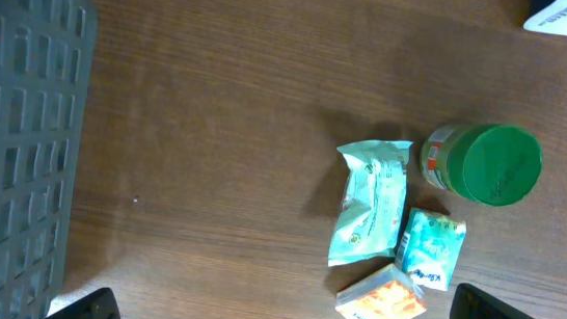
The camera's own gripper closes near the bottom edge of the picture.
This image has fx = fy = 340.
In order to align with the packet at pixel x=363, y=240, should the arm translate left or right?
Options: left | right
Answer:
right
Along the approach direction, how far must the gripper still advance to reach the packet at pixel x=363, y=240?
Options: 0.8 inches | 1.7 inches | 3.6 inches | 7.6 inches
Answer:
7.6 inches
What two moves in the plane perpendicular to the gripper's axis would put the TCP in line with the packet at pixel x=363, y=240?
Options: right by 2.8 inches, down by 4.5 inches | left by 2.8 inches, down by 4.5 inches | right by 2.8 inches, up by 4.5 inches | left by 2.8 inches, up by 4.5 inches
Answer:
right by 2.8 inches, down by 4.5 inches
